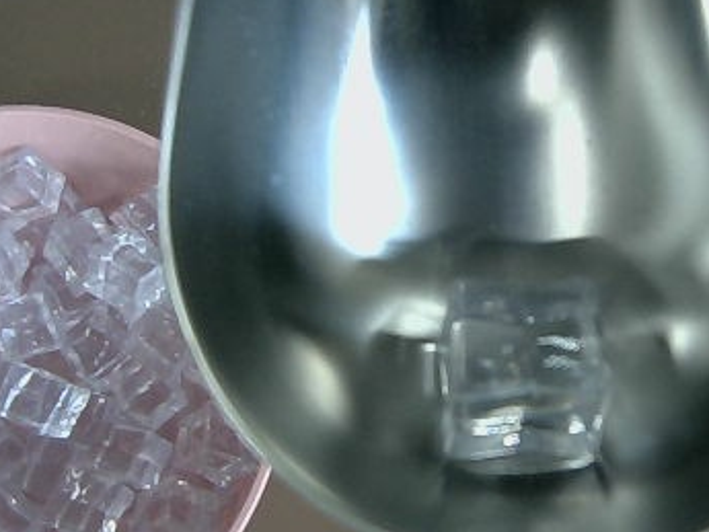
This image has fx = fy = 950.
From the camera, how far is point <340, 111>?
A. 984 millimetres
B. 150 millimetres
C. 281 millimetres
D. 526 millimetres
B

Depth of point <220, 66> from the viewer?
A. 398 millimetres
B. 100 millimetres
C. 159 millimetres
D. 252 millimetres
C

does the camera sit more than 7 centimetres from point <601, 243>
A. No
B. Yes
B

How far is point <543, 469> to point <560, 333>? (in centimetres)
2.0 centimetres.

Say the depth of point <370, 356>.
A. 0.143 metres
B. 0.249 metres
A

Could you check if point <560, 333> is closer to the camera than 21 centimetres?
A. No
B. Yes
B

